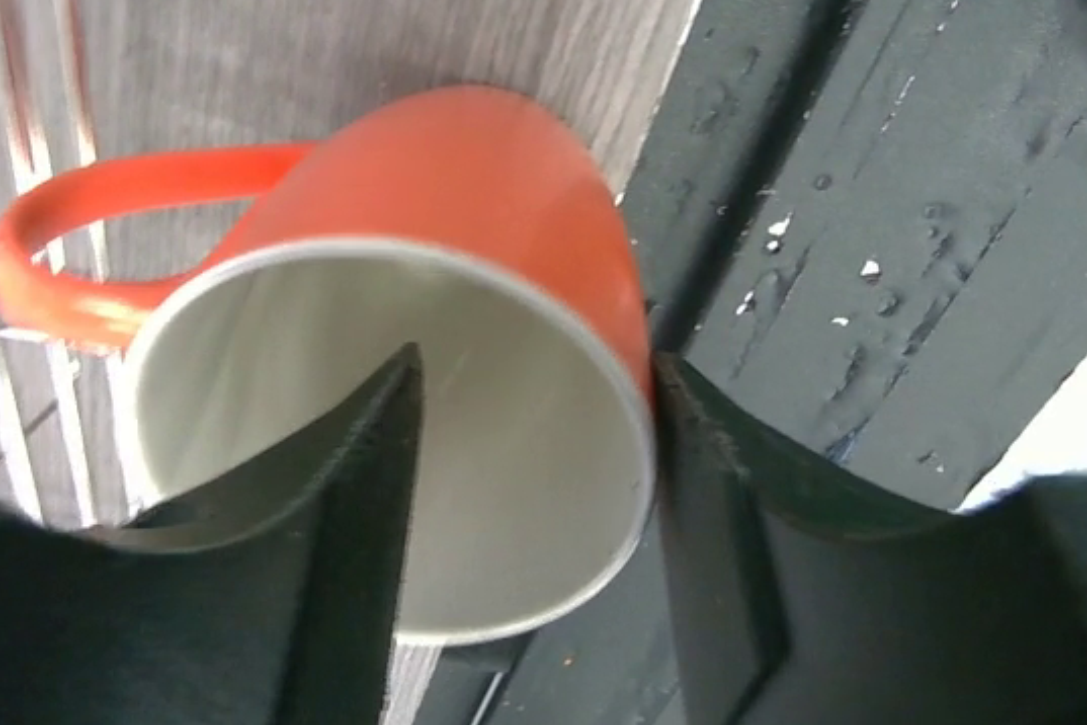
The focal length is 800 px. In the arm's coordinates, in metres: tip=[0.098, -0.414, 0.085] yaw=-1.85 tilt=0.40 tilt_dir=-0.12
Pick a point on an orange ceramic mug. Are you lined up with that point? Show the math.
Orange ceramic mug: at (452, 225)
Spot straight below the gripper: (561, 211)
Error right in the picture ≈ -0.011 m
Error up in the picture ≈ 0.039 m
Picture right, in the arm's axes = (cos(yaw), sin(yaw)) = (cos(-1.85), sin(-1.85)) = (-0.276, -0.961)
Picture up, in the arm's axes = (-sin(yaw), cos(yaw)) = (0.961, -0.276)
Move = error right · picture right + error up · picture up = -0.011 · (-0.276, -0.961) + 0.039 · (0.961, -0.276) = (0.041, 0.000) m
Goal = tip + move = (0.098, -0.414) + (0.041, 0.000) = (0.139, -0.414) m
Length of the move = √(0.041² + 0.000²) = 0.041 m
Lined up (within 0.02 m)? 0.041 ≥ 0.02, so no
